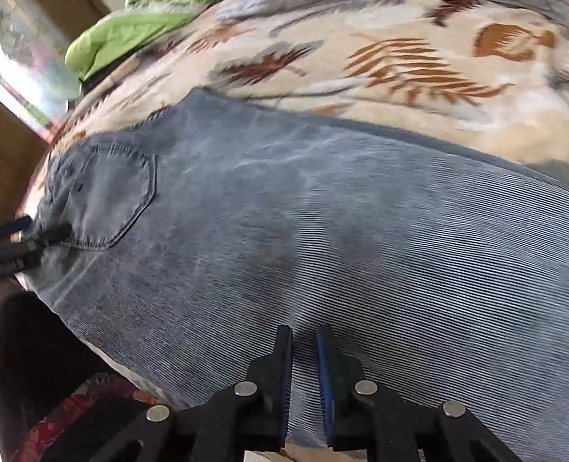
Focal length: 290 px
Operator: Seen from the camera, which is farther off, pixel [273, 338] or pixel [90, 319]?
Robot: pixel [90, 319]
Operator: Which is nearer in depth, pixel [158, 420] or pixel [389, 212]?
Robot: pixel [158, 420]
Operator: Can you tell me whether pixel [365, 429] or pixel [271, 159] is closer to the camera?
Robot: pixel [365, 429]
